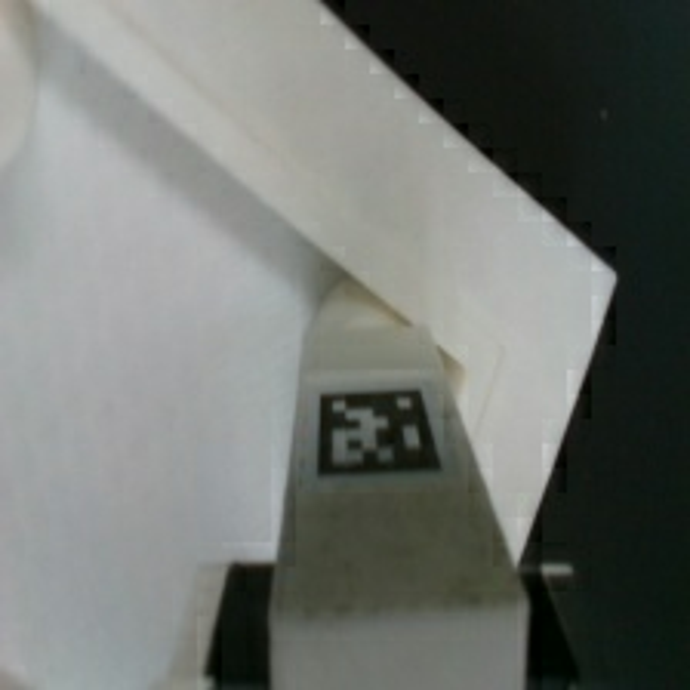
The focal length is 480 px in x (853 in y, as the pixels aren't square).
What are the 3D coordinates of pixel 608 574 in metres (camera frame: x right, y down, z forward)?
(0.087, 0.045, 0.165)

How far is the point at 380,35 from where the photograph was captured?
134 mm

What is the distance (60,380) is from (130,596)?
4.5 cm

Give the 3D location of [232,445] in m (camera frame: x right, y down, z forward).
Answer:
(-0.037, 0.019, 0.152)

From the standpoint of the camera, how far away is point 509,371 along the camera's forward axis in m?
0.12

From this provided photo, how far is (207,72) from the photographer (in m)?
0.11

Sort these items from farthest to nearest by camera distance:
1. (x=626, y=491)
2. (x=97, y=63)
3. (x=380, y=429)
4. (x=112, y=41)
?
(x=626, y=491), (x=97, y=63), (x=112, y=41), (x=380, y=429)

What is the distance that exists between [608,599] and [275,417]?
0.12 meters

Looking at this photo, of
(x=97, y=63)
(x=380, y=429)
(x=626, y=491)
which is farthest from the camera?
(x=626, y=491)

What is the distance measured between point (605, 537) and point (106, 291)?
164 millimetres

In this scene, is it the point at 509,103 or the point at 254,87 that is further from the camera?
the point at 509,103

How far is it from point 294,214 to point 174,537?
0.265 feet

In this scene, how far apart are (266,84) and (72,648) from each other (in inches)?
5.07

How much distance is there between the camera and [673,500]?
0.528 ft

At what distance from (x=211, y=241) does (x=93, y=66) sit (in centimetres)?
4.0

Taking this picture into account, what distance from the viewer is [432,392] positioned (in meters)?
0.09

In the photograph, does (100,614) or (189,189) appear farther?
(100,614)

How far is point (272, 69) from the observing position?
0.354ft

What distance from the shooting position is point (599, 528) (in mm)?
162

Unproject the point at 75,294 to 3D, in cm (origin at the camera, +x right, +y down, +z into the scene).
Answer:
(-8.0, -0.7, 14.3)

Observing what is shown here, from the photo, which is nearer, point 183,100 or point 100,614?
point 183,100

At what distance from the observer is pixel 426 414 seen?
85mm

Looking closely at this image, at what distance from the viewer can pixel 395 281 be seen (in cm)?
11.7
